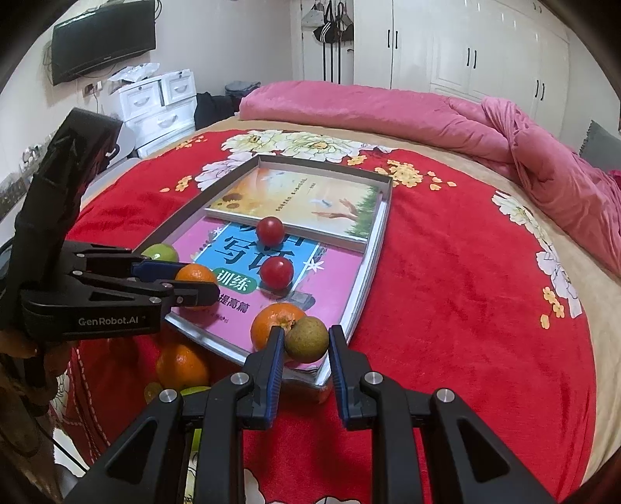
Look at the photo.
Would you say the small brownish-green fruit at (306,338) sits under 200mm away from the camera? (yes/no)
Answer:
Yes
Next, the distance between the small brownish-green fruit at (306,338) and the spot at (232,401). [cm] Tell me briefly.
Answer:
The estimated distance from the spot at (232,401) to the small brownish-green fruit at (306,338) is 4.8cm.
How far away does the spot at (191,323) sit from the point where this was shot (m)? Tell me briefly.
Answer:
Measured from the camera, the spot at (191,323) is 0.180m away.
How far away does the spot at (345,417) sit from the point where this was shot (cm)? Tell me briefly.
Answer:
The range from the camera to the spot at (345,417) is 6.3cm.
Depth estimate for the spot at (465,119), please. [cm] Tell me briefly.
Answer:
The distance between the lens and the spot at (465,119) is 48.7cm.
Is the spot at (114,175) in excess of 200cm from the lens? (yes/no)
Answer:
No
